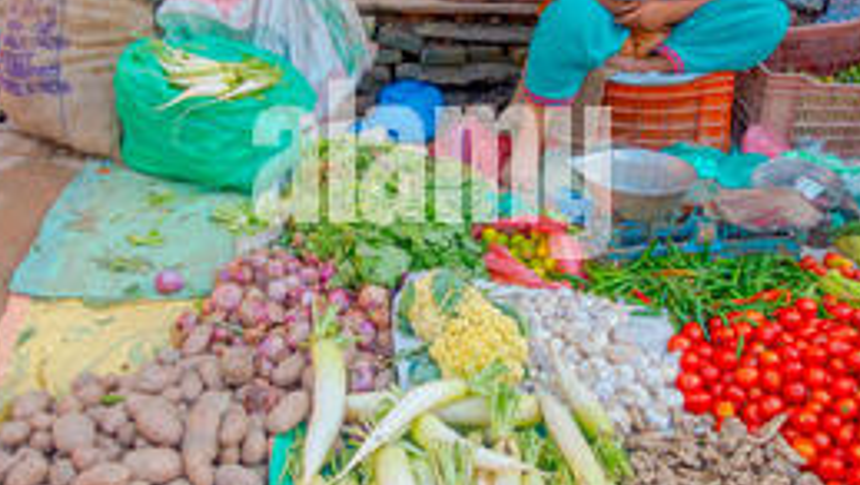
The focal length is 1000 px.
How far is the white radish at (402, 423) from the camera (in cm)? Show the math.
Opposite edges: (340, 470), (467, 386)
Actual span: about 41.7 cm
Span in the image = sqrt((467 - 340)^2 + (470 - 386)^2) = 152 px
Distance from the camera = focal length * actual span / span in the image = 1000 * 41.7 / 152 = 274.3 cm
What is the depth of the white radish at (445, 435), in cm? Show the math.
Opposite edges: (416, 419), (521, 473)
Actual span: about 31.8 cm
Span in the image = sqrt((521 - 416)^2 + (473 - 419)^2) = 118 px
Distance from the camera = focal length * actual span / span in the image = 1000 * 31.8 / 118 = 269.5 cm
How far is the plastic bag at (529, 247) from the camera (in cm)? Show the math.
Opposite edges: (482, 257), (585, 257)
Actual span: about 36.9 cm
Span in the image = 585 - 482 = 103 px
Distance from the camera = focal length * actual span / span in the image = 1000 * 36.9 / 103 = 358.3 cm
